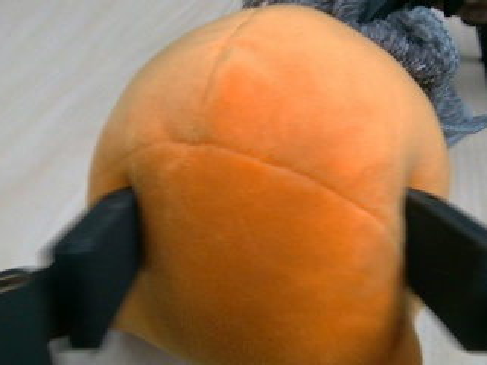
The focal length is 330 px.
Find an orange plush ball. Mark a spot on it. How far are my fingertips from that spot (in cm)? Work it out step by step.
Where the fingertips would meet: at (264, 204), depth ≈ 11.4 cm
Orange plush ball: at (271, 174), depth ≈ 7.1 cm
Forward = object depth − fingertip depth = 7.1 − 11.4 = -4.3 cm
Right of the fingertips ≈ -0.2 cm
Down from the fingertips ≈ -0.9 cm
Straight-line distance = √(forward² + right² + down²) = √((-4.3)² + (-0.2)² + (-0.9)²) = 4.4 cm
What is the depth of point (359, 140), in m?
0.073
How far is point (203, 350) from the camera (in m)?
0.083
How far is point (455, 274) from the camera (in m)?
0.065
